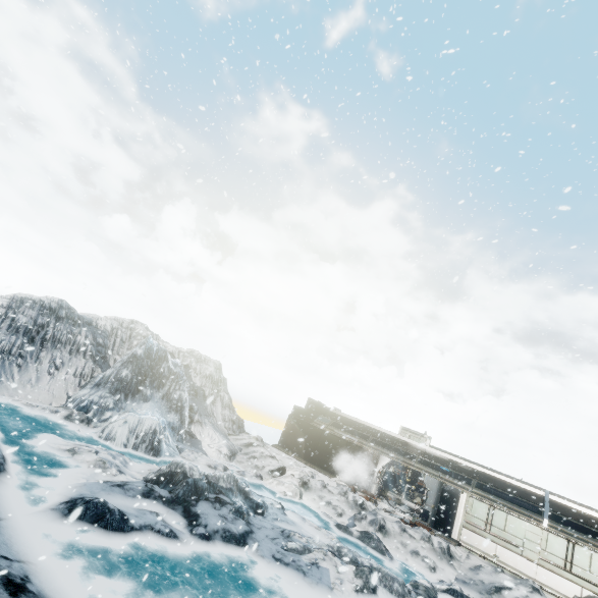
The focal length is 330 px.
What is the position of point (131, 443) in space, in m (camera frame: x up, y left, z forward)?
(-6.96, 7.98, 15.34)

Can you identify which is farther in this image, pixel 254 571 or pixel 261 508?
pixel 261 508

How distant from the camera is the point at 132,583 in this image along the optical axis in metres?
7.31

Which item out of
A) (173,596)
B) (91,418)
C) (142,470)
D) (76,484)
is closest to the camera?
(173,596)

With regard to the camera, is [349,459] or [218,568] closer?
[218,568]

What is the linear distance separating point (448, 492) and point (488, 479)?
11.0 feet

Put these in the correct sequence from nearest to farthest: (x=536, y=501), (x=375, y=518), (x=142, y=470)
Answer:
(x=142, y=470), (x=375, y=518), (x=536, y=501)

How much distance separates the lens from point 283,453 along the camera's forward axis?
25.9 metres

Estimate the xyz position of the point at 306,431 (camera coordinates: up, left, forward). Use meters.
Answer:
(-11.15, -0.58, 26.97)

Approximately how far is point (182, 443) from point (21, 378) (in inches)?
360

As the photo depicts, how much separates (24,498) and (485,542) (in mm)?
22225

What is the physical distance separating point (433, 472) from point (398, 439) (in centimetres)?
417

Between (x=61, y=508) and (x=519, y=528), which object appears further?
(x=519, y=528)

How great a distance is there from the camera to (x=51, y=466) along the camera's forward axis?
11043 mm

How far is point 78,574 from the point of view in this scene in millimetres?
6875

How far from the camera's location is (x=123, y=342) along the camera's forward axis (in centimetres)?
2414

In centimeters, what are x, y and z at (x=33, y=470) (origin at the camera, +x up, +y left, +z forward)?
(-553, 854, 1028)

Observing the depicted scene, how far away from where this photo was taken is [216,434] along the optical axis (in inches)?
882

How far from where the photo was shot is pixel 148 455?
15.3 m

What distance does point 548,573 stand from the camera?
54.8ft

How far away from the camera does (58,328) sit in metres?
19.9

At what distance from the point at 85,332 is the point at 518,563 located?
29.0 m

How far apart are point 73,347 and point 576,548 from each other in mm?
30185
